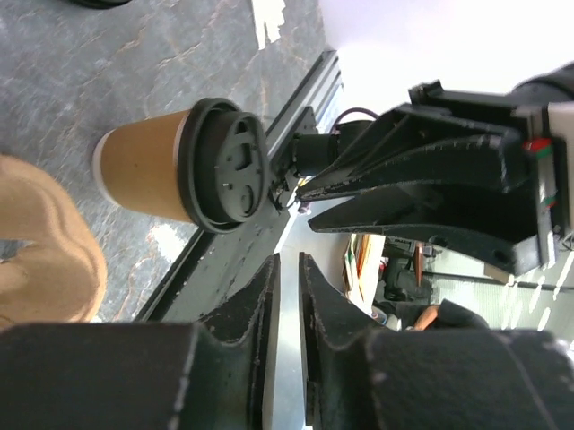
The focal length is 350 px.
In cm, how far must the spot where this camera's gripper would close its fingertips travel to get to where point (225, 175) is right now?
8.0

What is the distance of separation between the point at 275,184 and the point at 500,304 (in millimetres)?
4388

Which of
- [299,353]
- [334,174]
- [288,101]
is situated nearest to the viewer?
[334,174]

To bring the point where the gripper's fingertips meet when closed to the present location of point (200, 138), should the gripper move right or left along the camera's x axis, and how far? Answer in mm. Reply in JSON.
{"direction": "left", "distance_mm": 50}

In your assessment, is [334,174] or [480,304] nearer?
[334,174]

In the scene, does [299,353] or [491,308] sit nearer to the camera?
[299,353]

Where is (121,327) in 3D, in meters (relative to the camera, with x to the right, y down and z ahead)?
(-0.016, 0.011, 0.034)

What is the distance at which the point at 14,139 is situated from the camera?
0.653 feet

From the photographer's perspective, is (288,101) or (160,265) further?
(288,101)

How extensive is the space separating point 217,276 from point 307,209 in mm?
256

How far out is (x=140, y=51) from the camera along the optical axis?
0.275 meters

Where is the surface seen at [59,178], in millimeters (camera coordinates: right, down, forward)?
(-149, -24, 224)

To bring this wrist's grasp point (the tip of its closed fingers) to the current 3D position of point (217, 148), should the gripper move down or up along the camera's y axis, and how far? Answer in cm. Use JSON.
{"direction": "up", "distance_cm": 5.7}

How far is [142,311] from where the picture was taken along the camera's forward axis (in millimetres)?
293

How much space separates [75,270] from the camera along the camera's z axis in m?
0.198

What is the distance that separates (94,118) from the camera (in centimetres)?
24.3

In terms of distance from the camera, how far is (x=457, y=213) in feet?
0.605

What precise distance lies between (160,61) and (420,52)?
0.540 metres

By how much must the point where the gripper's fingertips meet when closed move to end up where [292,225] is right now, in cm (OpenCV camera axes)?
(0.3, -0.4, 40.9)

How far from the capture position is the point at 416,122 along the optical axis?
179mm

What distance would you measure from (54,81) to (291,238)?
0.390 metres

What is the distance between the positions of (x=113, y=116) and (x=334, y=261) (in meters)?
0.583

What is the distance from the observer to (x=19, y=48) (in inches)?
7.83

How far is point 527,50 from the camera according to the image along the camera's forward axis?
59.4cm

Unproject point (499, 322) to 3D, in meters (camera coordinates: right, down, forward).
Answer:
(2.331, 1.204, 3.921)

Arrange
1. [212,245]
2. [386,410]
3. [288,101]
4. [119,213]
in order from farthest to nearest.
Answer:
[288,101] > [212,245] > [119,213] > [386,410]

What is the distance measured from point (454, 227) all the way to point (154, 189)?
0.556 feet
